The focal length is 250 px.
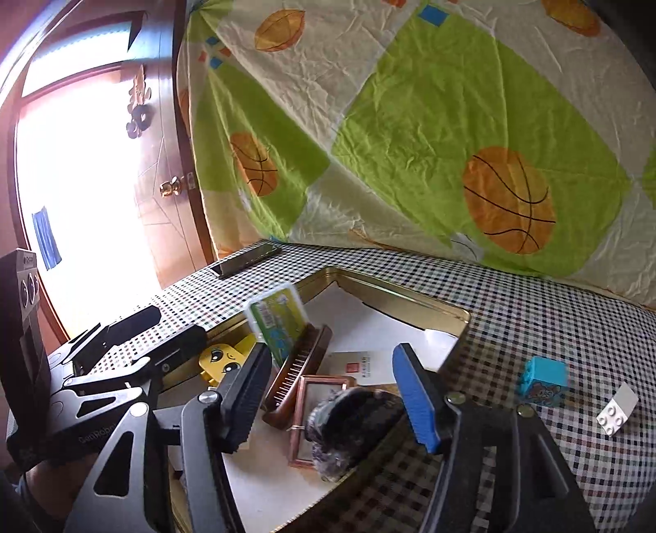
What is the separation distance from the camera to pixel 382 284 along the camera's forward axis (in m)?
0.29

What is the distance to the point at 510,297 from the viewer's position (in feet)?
0.97

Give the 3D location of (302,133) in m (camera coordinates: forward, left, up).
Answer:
(0.435, 0.057, 0.296)

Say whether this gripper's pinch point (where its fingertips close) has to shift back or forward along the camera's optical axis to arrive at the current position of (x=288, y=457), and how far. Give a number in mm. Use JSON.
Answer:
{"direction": "forward", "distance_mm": 25}

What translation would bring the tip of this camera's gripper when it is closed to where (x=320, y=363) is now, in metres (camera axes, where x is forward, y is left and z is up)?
(0.083, 0.010, -0.034)

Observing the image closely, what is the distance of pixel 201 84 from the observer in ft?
1.50

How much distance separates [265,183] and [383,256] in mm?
304

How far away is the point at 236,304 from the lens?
37.8cm

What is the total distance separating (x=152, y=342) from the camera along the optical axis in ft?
1.00

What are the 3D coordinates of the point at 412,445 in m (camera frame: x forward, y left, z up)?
(0.158, -0.063, -0.126)

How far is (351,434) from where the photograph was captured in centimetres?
12.6

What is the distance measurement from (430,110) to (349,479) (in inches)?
16.59

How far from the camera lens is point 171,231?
830mm

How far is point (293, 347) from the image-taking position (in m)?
0.23

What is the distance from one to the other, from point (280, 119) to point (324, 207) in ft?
0.71

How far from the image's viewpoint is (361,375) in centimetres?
19.4

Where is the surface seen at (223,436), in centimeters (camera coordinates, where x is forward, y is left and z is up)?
(6.1, 3.3, -4.7)

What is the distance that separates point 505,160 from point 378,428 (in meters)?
0.36

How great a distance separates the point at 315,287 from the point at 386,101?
30.5cm

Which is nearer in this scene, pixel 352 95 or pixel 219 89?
pixel 352 95

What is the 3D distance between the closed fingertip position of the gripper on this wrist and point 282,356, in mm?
107

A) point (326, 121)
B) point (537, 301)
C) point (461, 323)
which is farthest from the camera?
point (326, 121)

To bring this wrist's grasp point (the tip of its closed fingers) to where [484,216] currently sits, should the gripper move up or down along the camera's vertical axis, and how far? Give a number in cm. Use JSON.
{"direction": "up", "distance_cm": 13.5}

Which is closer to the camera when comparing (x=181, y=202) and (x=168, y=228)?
(x=181, y=202)

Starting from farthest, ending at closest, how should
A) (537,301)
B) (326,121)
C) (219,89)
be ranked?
1. (219,89)
2. (326,121)
3. (537,301)

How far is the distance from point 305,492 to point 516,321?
0.30 meters

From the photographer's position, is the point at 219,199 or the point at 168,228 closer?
the point at 219,199
